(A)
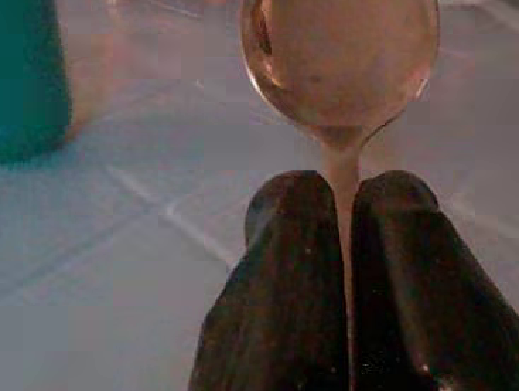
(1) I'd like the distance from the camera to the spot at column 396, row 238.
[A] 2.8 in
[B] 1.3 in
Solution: [A] 2.8 in
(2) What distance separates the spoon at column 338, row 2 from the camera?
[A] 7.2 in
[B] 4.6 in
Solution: [B] 4.6 in
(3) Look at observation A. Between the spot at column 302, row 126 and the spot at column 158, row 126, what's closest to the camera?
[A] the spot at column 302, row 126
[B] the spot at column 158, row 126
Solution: [A] the spot at column 302, row 126
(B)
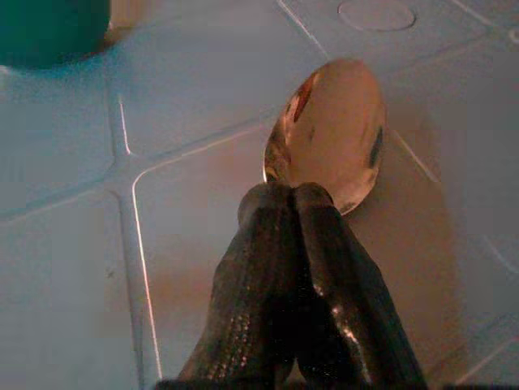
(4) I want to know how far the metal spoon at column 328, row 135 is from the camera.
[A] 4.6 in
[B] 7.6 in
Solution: [A] 4.6 in
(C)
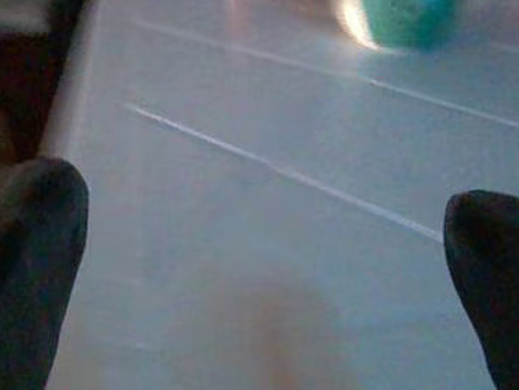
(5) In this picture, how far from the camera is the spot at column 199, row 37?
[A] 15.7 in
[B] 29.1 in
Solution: [A] 15.7 in
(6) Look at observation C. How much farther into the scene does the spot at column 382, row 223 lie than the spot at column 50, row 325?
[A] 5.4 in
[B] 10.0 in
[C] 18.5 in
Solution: [A] 5.4 in
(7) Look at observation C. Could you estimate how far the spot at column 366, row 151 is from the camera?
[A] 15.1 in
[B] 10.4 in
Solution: [B] 10.4 in
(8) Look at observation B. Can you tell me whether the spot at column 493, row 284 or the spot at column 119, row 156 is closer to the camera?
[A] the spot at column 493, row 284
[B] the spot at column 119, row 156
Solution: [A] the spot at column 493, row 284
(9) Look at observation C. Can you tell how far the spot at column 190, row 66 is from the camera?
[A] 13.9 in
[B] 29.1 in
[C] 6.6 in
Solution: [A] 13.9 in
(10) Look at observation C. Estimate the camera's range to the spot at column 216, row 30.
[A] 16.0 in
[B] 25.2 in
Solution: [A] 16.0 in
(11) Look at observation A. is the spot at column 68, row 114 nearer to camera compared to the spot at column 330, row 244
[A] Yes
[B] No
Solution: [B] No
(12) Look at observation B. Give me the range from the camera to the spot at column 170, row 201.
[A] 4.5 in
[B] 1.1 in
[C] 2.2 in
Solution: [A] 4.5 in
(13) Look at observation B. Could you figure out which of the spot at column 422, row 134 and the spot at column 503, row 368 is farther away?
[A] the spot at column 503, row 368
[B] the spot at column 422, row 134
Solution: [B] the spot at column 422, row 134
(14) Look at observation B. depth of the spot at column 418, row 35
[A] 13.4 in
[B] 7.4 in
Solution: [B] 7.4 in
